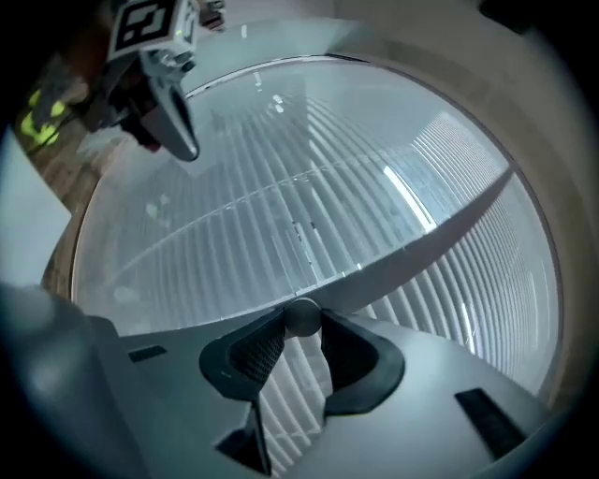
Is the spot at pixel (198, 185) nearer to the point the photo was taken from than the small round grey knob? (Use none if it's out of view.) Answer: no
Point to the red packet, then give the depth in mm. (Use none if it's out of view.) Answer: none
